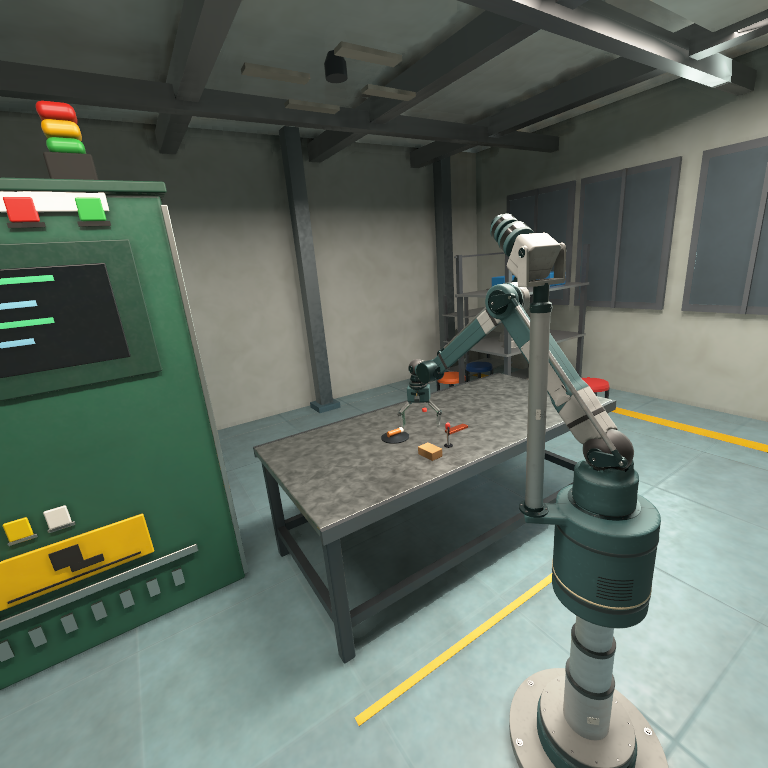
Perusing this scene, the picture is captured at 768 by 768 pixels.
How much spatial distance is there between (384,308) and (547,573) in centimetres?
445.5

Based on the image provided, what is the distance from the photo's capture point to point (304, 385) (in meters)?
5.66

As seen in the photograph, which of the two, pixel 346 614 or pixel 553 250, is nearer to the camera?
pixel 553 250

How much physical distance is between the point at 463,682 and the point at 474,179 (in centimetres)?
675.5

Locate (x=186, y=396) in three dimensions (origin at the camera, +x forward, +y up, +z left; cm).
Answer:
(217.7, -6.8, 108.0)

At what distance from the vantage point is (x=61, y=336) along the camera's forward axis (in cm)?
181.4

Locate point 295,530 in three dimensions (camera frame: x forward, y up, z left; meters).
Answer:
(3.036, -1.117, 0.675)

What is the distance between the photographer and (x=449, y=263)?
617.9 cm

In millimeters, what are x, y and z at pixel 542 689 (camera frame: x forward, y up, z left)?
(1755, -1347, -699)

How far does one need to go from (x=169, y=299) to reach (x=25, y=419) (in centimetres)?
83.6

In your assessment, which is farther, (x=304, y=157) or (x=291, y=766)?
(x=304, y=157)

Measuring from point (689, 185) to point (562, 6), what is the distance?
2998mm

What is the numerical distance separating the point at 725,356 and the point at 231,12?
5.25m

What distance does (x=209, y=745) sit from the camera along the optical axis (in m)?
1.69

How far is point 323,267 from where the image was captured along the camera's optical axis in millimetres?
5447

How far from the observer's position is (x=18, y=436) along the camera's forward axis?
1827 mm

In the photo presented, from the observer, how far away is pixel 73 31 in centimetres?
252.7

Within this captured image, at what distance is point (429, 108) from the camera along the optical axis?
14.258ft

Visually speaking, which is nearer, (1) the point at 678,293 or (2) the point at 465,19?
(2) the point at 465,19

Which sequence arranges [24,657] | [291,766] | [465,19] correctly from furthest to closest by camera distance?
[465,19] → [24,657] → [291,766]

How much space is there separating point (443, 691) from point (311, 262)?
14.689 feet

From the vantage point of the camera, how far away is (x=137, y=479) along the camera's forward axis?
2.13m

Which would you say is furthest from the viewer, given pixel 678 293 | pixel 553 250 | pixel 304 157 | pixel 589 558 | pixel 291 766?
pixel 304 157
